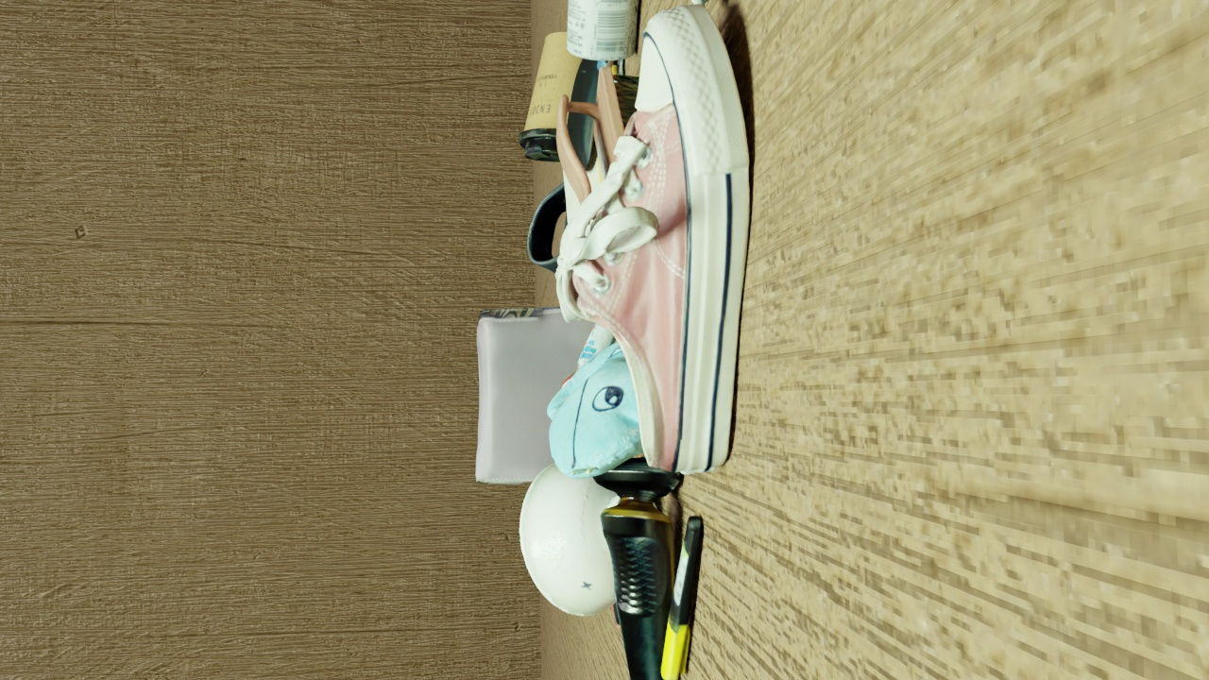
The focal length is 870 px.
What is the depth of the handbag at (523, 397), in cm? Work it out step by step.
Opposite edges: (532, 307), (530, 482)
Real size across the line of sight ≈ 19.8 cm
Size in pixels = sqrt((532 - 530)^2 + (482 - 307)^2) = 175 px
Distance from the camera = focal length * real size / size in pixels = 870 * 19.8 / 175 = 98.4 cm
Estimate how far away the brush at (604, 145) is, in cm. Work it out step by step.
Opposite edges: (607, 64), (568, 217)
Real size across the line of sight ≈ 11.3 cm
Size in pixels = sqrt((607 - 568)^2 + (217 - 64)^2) = 158 px
Distance from the camera = focal length * real size / size in pixels = 870 * 11.3 / 158 = 62.2 cm
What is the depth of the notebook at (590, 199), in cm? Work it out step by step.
Opposite edges: (601, 65), (600, 291)
Real size across the line of sight ≈ 21.8 cm
Size in pixels = sqrt((601 - 600)^2 + (291 - 65)^2) = 226 px
Distance from the camera = focal length * real size / size in pixels = 870 * 21.8 / 226 = 83.9 cm
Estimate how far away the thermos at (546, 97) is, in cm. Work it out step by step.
Opposite edges: (565, 31), (534, 160)
Real size across the line of sight ≈ 15.1 cm
Size in pixels = sqrt((565 - 534)^2 + (160 - 31)^2) = 133 px
Distance from the camera = focal length * real size / size in pixels = 870 * 15.1 / 133 = 98.8 cm
